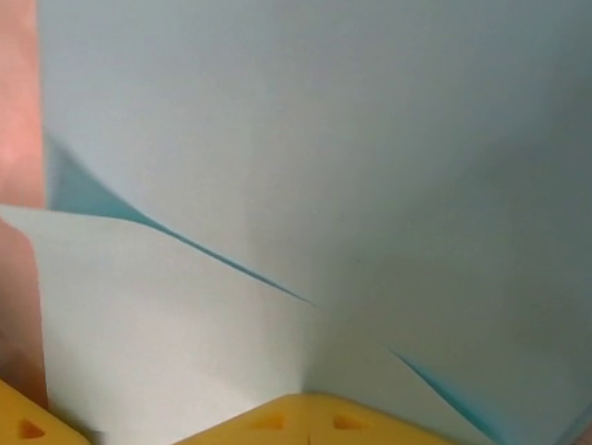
hand-cam up/down offset from the gripper axis to the paper at pixel 449,108 = Up: 5.7 cm
the paper at pixel 449,108 lateral offset from the gripper axis = Right: 1.5 cm
